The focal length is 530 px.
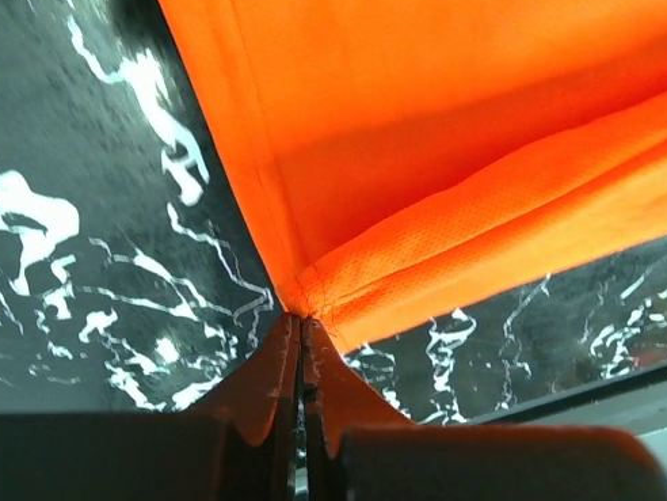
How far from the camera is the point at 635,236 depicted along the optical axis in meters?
0.246

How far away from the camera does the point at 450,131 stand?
0.177 metres

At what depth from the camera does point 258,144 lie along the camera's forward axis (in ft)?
0.530

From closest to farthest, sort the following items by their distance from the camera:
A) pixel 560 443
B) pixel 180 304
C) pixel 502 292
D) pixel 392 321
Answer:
1. pixel 560 443
2. pixel 180 304
3. pixel 392 321
4. pixel 502 292

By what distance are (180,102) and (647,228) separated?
20.9 cm

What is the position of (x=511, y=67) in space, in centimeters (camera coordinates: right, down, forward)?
(5.5, -5.7, 16.7)

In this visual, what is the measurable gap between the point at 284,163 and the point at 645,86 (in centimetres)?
12.6

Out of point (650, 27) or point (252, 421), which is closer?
point (252, 421)

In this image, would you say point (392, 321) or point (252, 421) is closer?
point (252, 421)

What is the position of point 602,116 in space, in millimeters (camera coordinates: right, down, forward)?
(93, -47, 188)

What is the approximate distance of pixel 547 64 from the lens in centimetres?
17.0

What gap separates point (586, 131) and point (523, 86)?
0.031 meters

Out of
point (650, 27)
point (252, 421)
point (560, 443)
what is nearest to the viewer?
point (560, 443)

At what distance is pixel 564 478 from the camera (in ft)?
0.105

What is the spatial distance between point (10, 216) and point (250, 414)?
131 mm

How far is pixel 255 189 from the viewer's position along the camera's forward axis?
171 mm

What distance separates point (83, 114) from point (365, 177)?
0.089m

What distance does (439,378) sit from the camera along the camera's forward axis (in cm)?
32.9

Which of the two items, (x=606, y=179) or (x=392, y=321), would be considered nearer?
(x=606, y=179)

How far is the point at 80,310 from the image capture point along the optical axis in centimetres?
20.4

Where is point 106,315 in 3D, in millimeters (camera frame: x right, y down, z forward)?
(-92, 26, 210)

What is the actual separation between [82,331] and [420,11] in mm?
176

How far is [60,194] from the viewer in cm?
16.3
